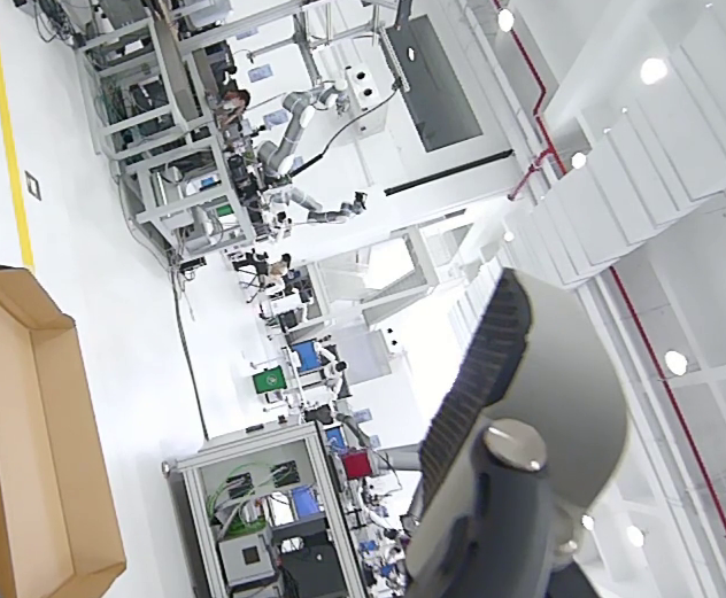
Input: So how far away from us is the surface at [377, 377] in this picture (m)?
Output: about 6.213 metres
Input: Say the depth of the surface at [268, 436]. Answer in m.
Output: about 2.992 metres
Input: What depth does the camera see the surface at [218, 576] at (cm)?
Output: about 278.7 centimetres
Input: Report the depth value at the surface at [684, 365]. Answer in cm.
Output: about 525.5 centimetres
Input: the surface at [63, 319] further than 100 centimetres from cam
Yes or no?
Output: no
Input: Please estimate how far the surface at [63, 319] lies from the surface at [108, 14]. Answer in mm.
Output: about 3825 millimetres
